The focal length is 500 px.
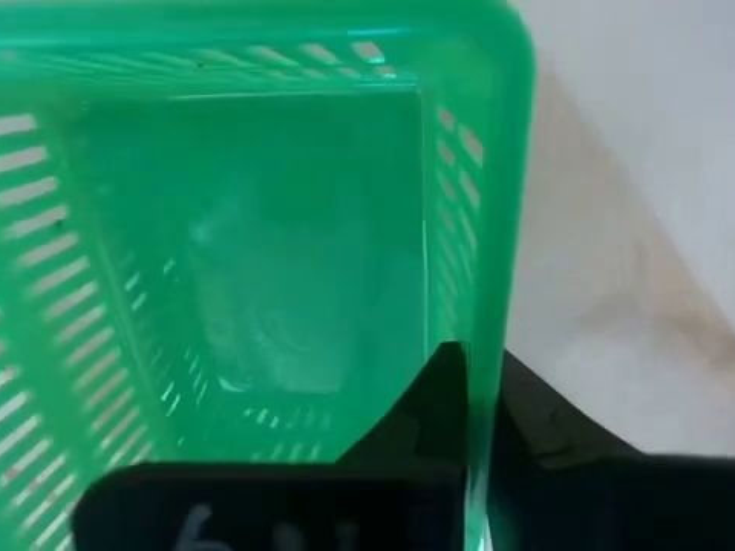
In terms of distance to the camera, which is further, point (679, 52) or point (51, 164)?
point (51, 164)

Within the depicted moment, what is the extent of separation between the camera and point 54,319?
0.505 feet

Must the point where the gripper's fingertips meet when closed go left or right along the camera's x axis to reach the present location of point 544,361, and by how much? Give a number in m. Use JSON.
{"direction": "right", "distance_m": 0.031}

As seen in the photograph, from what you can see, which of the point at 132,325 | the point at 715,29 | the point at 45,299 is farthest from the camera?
the point at 132,325

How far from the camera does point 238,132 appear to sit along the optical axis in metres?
0.146

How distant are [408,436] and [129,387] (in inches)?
5.68

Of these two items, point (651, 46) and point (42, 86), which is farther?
point (42, 86)

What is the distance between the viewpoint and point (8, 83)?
5.01 inches

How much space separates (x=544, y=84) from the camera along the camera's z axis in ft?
0.356

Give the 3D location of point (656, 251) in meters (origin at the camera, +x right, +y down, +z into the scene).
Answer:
(0.076, -0.006, 0.122)

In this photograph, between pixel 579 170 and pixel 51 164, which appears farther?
pixel 51 164

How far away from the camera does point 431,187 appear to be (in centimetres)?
14.3

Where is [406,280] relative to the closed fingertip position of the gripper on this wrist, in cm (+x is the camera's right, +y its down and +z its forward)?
(-0.9, -1.7, 5.2)

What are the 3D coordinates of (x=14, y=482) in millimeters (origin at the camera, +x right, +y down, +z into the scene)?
(-98, 58, 146)

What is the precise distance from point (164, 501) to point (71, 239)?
143mm

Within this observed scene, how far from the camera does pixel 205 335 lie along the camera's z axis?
18.2cm

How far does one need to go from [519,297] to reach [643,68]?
6.3cm

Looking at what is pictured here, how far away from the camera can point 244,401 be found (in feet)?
0.631

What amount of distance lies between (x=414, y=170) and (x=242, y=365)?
0.096 meters

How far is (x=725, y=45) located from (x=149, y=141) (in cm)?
15.0

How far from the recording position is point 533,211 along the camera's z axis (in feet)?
0.401

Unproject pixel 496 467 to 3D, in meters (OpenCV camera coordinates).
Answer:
(0.021, 0.031, 0.079)

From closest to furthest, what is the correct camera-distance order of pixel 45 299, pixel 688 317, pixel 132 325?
pixel 688 317 < pixel 45 299 < pixel 132 325

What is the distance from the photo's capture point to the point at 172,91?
0.466ft

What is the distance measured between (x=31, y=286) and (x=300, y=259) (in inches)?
2.95

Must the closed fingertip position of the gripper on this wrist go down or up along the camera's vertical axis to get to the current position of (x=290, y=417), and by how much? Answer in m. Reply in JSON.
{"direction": "down", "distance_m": 0.035}

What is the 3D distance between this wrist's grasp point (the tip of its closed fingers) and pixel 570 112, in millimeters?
63
